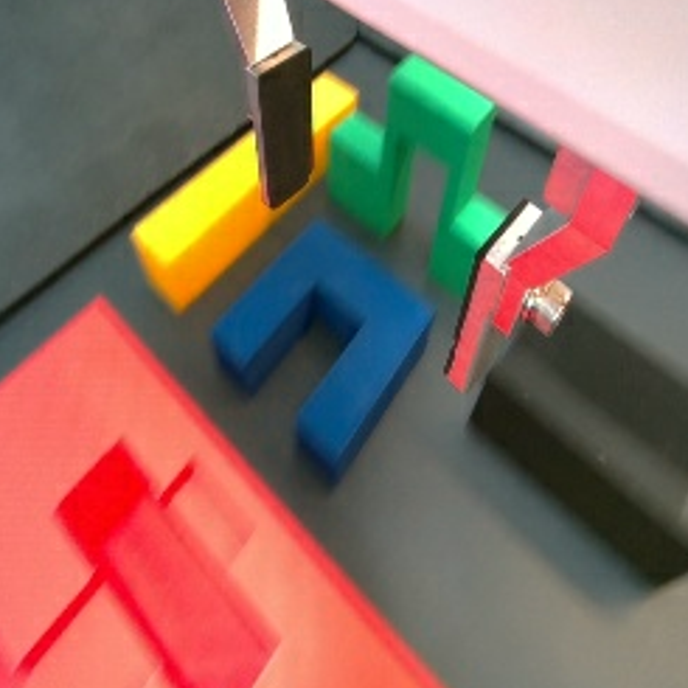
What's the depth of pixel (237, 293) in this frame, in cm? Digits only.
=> 31.7
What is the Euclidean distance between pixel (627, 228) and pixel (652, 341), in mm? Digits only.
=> 90
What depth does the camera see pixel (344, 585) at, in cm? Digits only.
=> 18.1
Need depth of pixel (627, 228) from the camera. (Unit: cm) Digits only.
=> 36.8
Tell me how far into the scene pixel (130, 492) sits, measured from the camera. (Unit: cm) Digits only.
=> 22.9
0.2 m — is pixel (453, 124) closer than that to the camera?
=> No.
